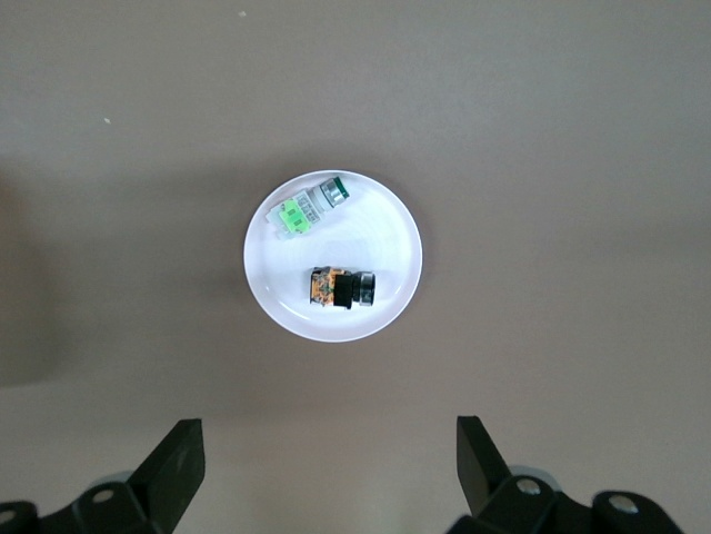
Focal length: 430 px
If you measured straight from pixel (124, 284) to pixel (630, 183) with a ruler, what would you get, in centimeters? Approximately 55.3 cm.
From where this photo was taken, how far away is pixel (443, 177), in centimeters? Approximately 44.3 cm.
Please tell me the depth of pixel (566, 174) as seen from the camera. (in centimeters) Approximately 44.4 cm.
